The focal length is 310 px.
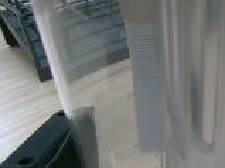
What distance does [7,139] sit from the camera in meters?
0.228

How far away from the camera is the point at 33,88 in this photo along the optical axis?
0.282 m

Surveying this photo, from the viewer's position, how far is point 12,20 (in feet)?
1.047

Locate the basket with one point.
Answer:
(24,20)

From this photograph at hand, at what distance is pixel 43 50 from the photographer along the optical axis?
296 millimetres

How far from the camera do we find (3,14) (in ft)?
1.064

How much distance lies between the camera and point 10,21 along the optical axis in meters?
0.319

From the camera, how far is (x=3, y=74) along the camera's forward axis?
309 millimetres

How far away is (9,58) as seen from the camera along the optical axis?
33.7 cm
